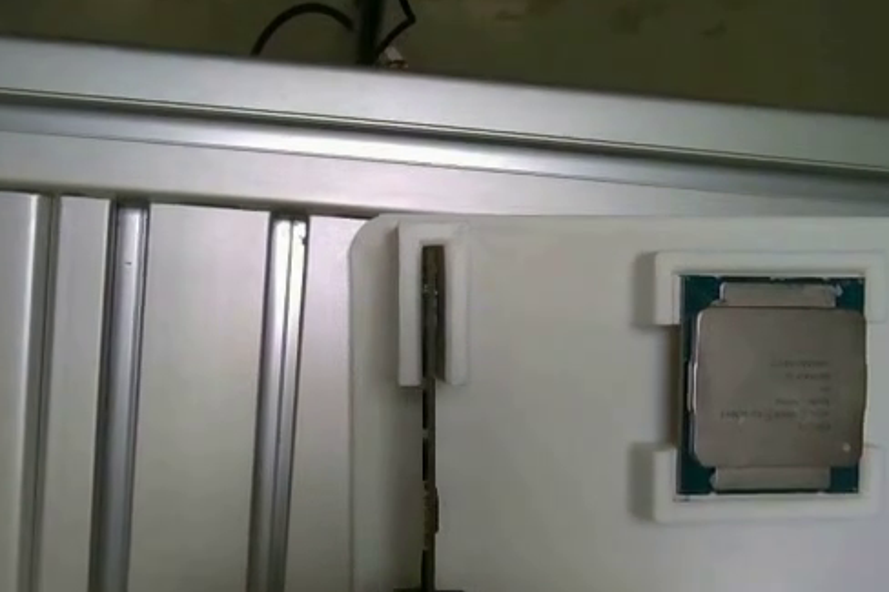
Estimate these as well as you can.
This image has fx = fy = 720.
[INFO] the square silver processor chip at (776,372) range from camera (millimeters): 165
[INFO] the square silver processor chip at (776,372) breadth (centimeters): 4
